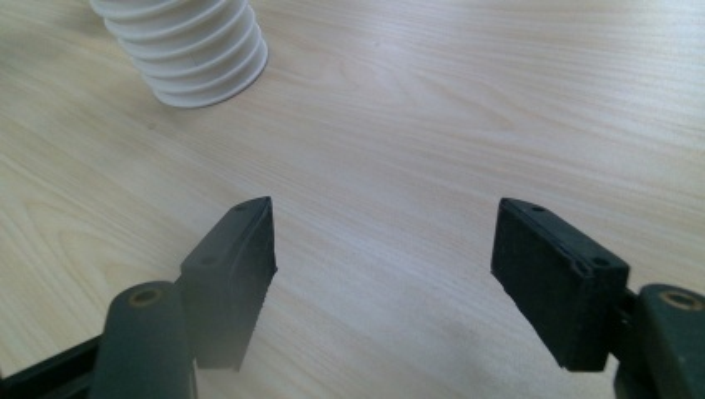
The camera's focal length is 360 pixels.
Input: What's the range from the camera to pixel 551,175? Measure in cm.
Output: Maybe 17.2 cm.
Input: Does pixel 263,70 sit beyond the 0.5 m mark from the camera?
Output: Nope
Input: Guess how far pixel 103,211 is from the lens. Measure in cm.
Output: Close to 20.1 cm.
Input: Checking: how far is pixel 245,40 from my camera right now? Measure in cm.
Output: That's 22.8 cm.
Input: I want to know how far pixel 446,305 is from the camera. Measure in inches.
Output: The camera is 5.8 in from pixel 446,305.
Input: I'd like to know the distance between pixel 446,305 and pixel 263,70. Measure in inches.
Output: About 7.8 in.
